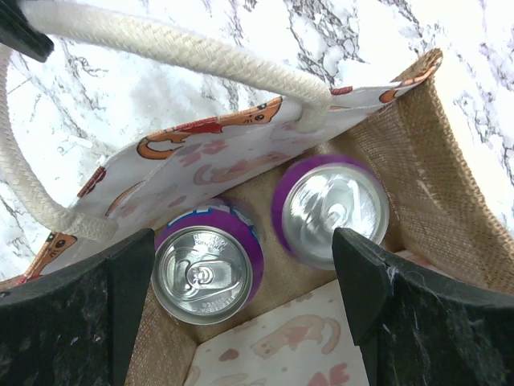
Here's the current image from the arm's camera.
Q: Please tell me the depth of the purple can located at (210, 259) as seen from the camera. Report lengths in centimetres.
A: roughly 16.5 cm
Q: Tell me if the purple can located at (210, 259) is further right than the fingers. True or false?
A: false
